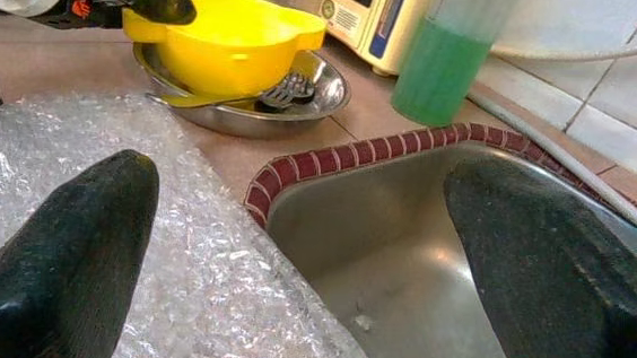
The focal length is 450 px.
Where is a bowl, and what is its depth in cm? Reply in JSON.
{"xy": [238, 47], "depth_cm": 28.6}
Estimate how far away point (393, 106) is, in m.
0.410
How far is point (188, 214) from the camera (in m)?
0.206
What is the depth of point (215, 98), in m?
0.300
